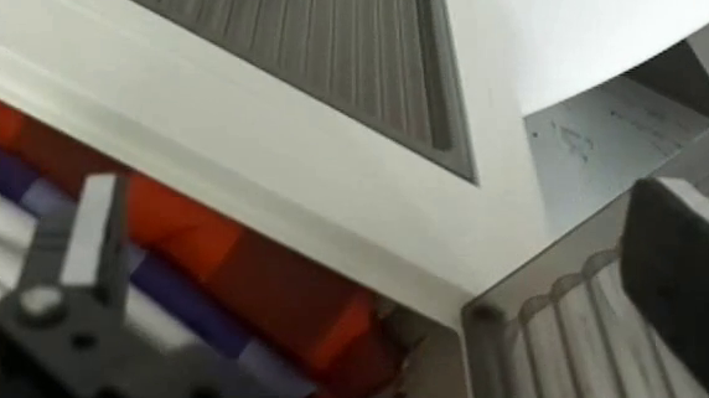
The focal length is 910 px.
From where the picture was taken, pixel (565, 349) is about 27.9 centimeters away.
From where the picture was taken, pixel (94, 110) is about 25.8 centimeters away.
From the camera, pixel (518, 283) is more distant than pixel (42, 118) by 4.0 centimeters.
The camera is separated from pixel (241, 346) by 29.9 centimeters.
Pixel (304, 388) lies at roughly 30.6 centimeters from the camera.
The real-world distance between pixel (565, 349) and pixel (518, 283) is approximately 2.6 centimeters.
